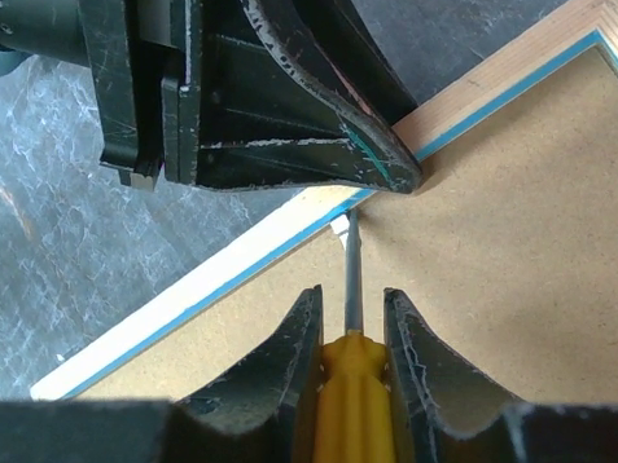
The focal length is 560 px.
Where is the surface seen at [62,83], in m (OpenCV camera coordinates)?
(-0.150, -0.091, 0.360)

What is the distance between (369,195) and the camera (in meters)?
0.221

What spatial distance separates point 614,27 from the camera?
0.166 m

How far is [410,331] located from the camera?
10.7 cm

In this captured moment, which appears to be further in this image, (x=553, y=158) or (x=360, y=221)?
(x=360, y=221)

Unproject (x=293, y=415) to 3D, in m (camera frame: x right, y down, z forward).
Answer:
(-0.002, 0.024, 0.072)

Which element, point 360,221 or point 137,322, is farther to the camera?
point 137,322

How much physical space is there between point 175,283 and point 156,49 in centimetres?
16.0

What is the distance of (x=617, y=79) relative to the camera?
17.4cm

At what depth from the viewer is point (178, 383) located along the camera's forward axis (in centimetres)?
26.9

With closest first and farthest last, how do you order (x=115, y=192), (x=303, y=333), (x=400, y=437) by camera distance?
(x=400, y=437), (x=303, y=333), (x=115, y=192)

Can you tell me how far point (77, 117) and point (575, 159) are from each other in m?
0.286

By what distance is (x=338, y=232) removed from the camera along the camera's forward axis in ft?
0.738

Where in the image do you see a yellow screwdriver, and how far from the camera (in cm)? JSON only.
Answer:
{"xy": [350, 444], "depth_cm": 9.3}

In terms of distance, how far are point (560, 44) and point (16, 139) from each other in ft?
1.117

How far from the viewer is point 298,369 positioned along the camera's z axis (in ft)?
0.299

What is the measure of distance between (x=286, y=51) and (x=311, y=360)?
3.17 inches

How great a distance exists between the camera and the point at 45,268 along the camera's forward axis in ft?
1.154
